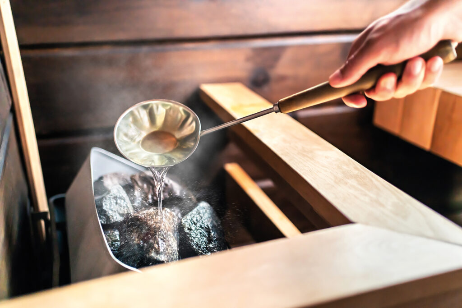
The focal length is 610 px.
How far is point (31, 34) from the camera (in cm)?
85.8
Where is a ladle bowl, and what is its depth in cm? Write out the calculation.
Location: (157, 133)
Edges: (114, 137), (200, 129)
Apparent size = sqrt((200 - 114)^2 + (137 - 129)^2) = 86 px
Real size: about 10.2 cm
Distance = focal length * real size / apparent size = 610 * 10.2 / 86 = 72.3 cm
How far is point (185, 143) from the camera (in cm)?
72.3
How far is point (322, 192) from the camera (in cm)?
60.6
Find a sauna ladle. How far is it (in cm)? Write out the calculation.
Location: (190, 122)
Edges: (116, 143), (456, 56)
Apparent size = sqrt((456 - 116)^2 + (143 - 56)^2) = 351 px
Real size: about 40.8 cm
Distance = focal length * real size / apparent size = 610 * 40.8 / 351 = 70.9 cm
